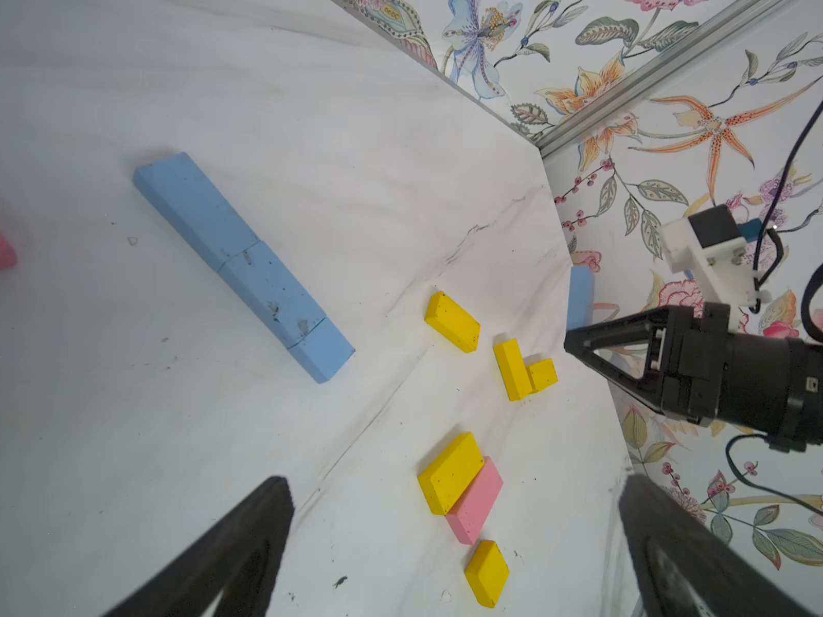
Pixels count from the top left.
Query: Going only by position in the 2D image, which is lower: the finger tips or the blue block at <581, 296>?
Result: The finger tips
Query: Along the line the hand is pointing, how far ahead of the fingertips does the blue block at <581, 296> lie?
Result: 21.0 centimetres
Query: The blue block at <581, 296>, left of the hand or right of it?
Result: Right
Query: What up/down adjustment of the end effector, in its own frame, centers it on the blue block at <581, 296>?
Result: 4.6 centimetres down
